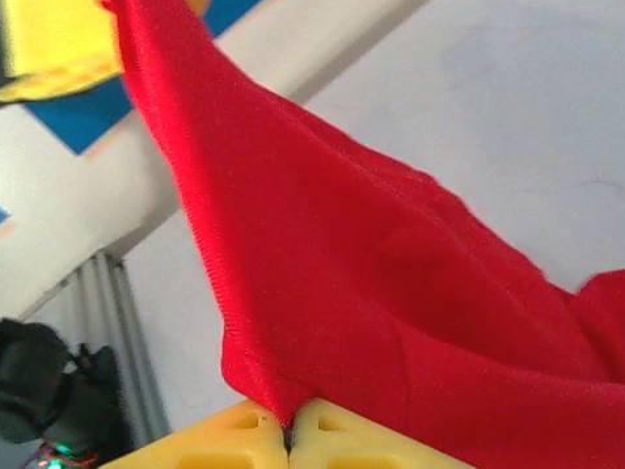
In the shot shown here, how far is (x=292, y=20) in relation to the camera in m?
0.716

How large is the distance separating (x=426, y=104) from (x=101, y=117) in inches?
16.17

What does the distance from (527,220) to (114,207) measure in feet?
1.818

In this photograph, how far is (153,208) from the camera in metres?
0.758

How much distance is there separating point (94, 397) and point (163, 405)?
0.211 feet

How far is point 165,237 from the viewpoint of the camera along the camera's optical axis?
0.680m

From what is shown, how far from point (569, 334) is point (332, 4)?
591 mm

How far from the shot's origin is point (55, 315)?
69.9cm

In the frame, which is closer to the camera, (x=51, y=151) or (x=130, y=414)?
(x=130, y=414)

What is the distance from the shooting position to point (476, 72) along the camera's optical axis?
569mm

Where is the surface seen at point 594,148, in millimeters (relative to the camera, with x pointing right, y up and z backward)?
(228, 69, -428)

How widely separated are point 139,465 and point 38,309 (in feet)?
2.526

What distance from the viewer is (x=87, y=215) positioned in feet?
2.348

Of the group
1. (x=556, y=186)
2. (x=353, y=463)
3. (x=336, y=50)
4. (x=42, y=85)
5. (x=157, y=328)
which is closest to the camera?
(x=353, y=463)

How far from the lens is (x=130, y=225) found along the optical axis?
0.754 meters

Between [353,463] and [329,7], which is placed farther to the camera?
[329,7]

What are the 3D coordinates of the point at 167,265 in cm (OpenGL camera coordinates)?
(-18.3, -3.9, -63.8)

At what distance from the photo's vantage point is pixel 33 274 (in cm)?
72.4

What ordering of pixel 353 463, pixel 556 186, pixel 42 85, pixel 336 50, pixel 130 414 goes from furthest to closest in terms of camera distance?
1. pixel 336 50
2. pixel 130 414
3. pixel 556 186
4. pixel 42 85
5. pixel 353 463

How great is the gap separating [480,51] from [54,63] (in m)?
0.545

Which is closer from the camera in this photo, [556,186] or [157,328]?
[556,186]

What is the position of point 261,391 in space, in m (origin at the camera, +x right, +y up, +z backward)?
(-0.009, -0.026, -0.086)

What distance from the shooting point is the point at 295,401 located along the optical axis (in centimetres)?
8.5
